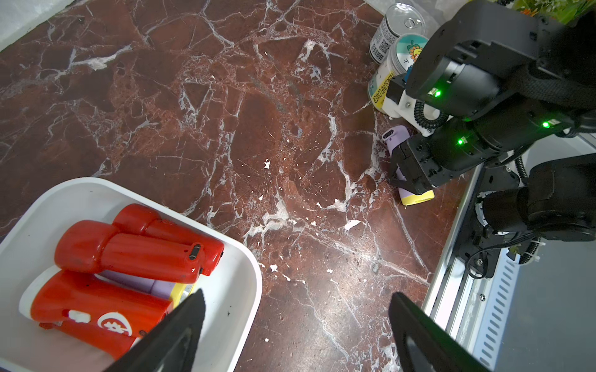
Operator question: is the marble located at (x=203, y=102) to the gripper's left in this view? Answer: yes
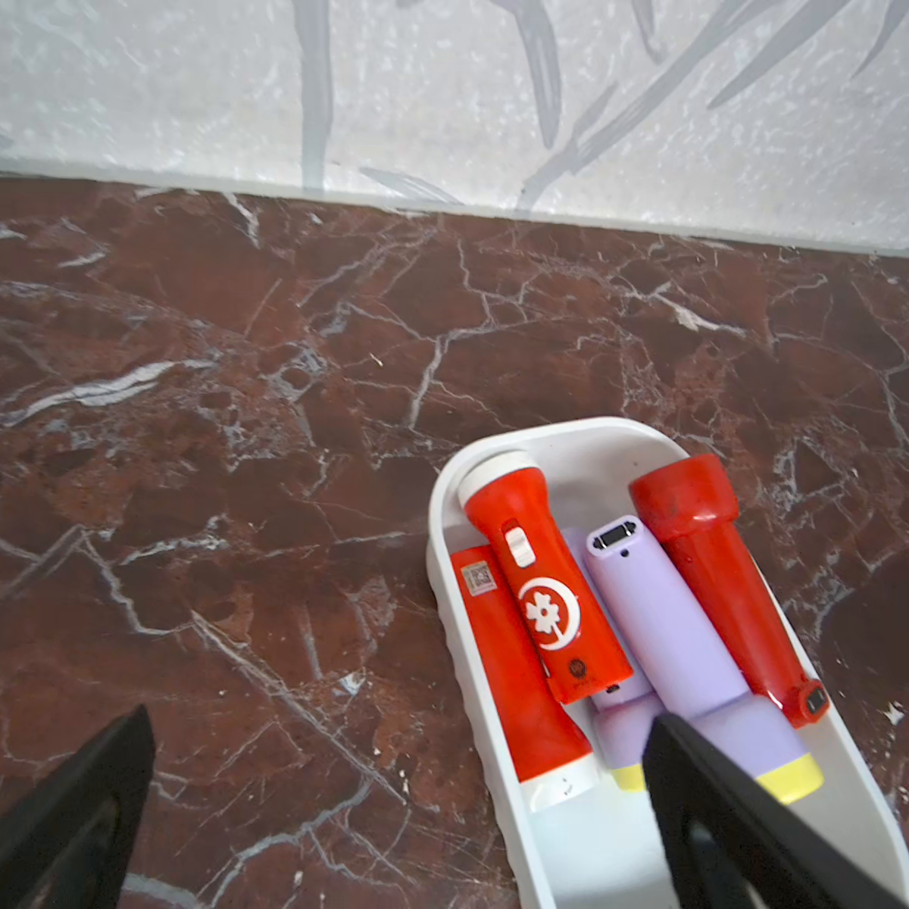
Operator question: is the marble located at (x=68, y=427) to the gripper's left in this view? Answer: yes
